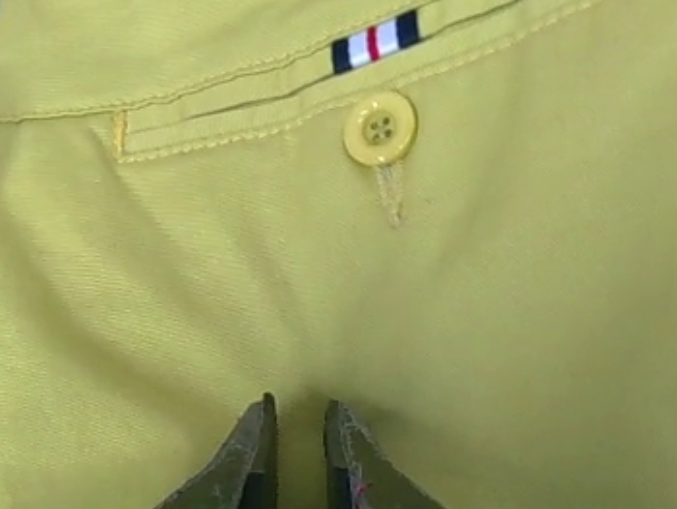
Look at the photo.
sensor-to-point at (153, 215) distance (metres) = 0.163
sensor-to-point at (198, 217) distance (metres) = 0.160
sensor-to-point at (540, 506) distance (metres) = 0.117
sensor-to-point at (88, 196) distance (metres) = 0.167
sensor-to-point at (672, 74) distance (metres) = 0.130
